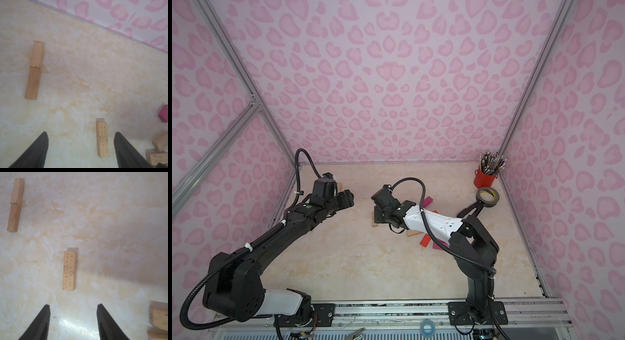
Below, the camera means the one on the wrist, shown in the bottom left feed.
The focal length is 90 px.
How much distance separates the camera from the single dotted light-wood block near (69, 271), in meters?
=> ~0.20 m
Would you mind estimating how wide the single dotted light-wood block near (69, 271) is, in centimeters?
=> ~3 cm
